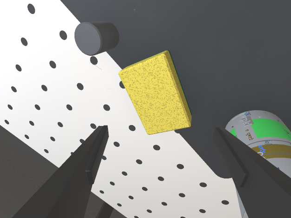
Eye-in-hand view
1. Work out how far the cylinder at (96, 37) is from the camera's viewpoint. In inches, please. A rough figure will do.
7
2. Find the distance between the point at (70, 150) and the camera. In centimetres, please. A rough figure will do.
34
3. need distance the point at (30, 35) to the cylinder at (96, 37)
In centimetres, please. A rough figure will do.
14
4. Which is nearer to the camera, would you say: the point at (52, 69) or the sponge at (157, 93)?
sponge at (157, 93)
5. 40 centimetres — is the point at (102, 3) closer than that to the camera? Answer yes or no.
yes
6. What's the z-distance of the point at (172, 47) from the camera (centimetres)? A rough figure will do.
19
